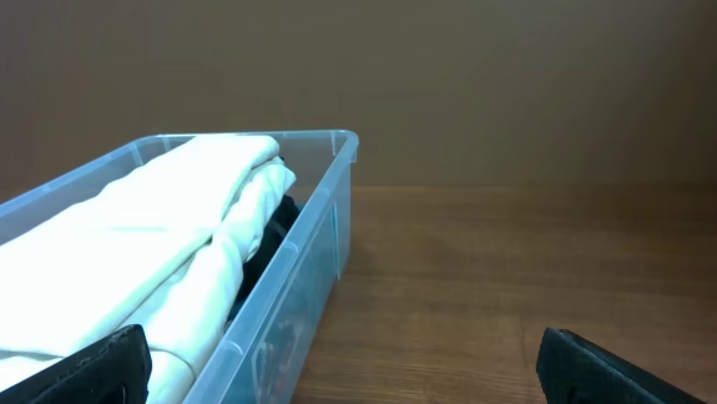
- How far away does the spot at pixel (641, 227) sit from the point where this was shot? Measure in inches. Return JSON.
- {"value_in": 18.6}
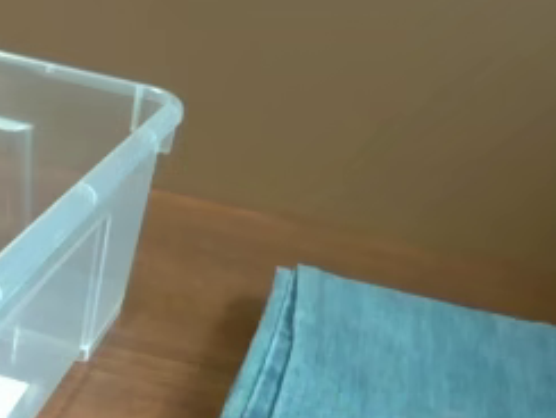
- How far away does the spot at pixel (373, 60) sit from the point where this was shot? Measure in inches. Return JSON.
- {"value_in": 22.6}
